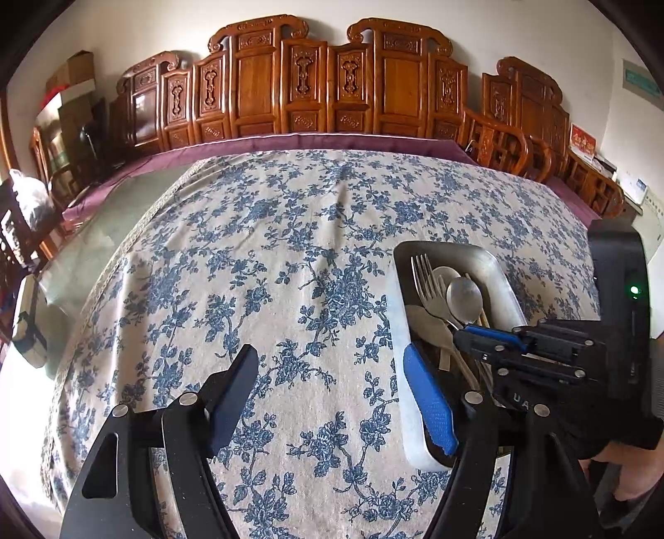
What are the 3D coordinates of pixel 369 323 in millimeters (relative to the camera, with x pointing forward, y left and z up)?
(247, -37, -41)

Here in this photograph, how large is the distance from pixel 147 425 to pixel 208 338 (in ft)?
0.591

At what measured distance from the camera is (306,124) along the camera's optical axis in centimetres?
105.6

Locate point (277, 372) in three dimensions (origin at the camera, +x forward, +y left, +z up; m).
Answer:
(0.211, 0.048, -0.080)

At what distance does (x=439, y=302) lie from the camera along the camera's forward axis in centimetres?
23.6

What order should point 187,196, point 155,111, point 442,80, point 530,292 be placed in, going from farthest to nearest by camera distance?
point 155,111
point 442,80
point 187,196
point 530,292

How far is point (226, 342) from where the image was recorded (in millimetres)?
229

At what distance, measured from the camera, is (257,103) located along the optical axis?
3.229 feet

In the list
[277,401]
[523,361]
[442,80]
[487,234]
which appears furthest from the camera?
[442,80]

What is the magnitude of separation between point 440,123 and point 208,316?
130.2 centimetres

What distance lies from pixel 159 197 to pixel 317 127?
0.898 metres

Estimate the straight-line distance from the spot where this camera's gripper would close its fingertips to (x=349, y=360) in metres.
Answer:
0.098

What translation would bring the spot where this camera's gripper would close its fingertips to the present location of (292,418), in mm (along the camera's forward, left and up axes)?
(53, 32, -75)

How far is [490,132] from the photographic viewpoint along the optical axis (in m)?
0.752

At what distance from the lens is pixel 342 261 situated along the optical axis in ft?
1.000

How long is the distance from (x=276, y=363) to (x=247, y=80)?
1315 millimetres

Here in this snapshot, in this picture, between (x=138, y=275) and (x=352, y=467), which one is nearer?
(x=352, y=467)

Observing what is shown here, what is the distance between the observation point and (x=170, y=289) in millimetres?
271

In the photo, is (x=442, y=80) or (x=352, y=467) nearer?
(x=352, y=467)

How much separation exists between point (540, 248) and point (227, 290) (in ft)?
1.640

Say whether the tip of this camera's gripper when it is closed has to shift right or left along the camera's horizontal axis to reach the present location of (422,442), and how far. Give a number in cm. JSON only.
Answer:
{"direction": "right", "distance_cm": 5.6}

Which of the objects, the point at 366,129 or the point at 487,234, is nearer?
the point at 487,234

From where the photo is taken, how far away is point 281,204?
1.282 feet

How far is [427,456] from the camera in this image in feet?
0.404

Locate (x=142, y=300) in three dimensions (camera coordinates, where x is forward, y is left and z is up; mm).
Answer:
(257, 239, -23)

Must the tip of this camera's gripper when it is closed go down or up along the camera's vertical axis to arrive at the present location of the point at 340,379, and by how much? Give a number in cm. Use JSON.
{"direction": "down", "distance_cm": 4.9}

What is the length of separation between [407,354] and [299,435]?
123 mm
